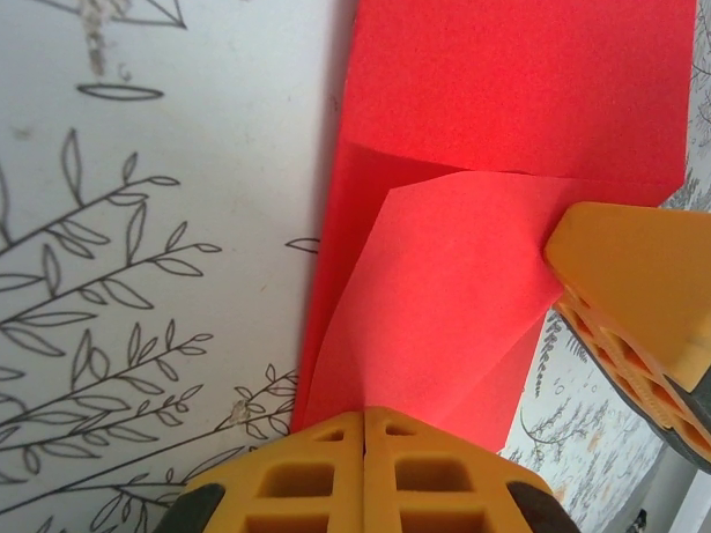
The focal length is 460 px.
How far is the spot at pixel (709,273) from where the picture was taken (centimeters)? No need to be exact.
~8cm

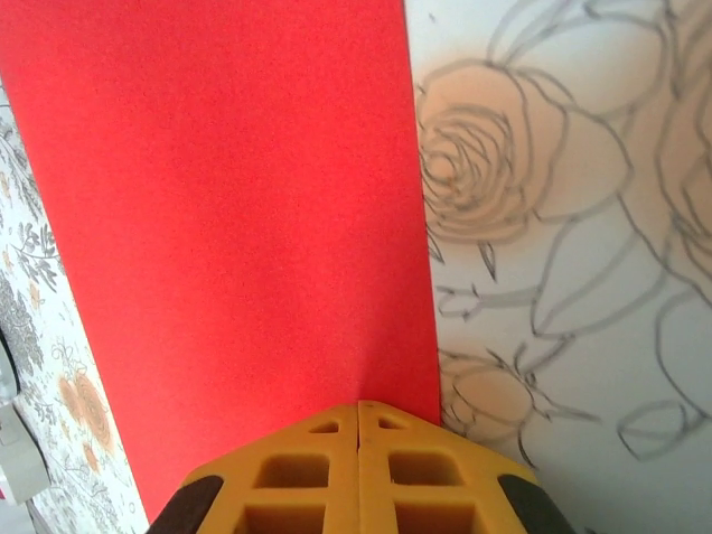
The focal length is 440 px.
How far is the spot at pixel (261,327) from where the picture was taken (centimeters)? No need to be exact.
~10cm

